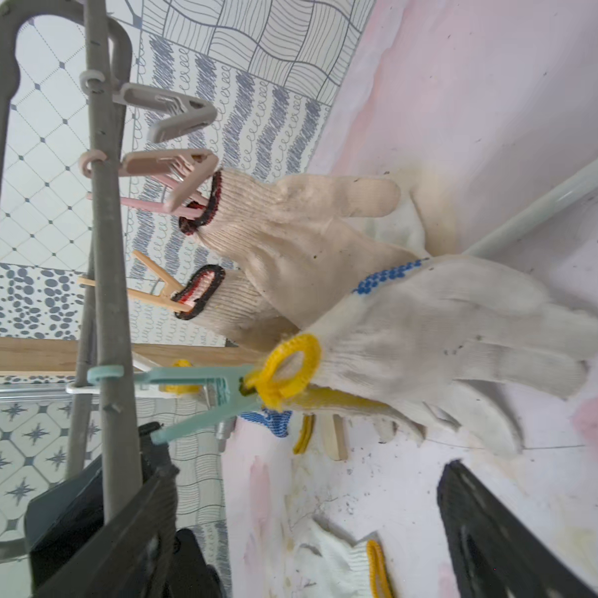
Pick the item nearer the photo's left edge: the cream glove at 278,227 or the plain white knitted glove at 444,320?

the cream glove

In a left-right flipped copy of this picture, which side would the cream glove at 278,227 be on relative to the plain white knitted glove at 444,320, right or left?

right

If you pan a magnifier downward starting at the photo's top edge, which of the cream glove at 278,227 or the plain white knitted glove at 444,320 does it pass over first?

the cream glove

